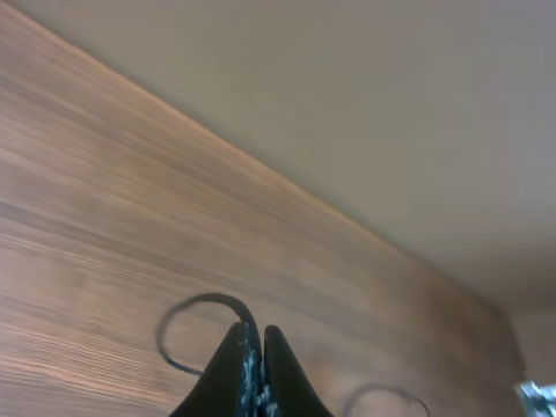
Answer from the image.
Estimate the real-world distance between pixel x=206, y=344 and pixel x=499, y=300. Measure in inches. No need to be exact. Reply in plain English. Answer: My estimate is 35 inches.
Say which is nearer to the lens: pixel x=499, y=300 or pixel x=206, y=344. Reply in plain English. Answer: Pixel x=206, y=344 is closer to the camera.
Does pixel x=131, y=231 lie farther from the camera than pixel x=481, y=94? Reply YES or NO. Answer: NO
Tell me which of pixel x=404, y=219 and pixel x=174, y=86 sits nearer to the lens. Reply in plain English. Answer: Pixel x=174, y=86 is closer.
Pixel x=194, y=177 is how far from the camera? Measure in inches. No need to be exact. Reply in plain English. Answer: Depth: 20 inches.
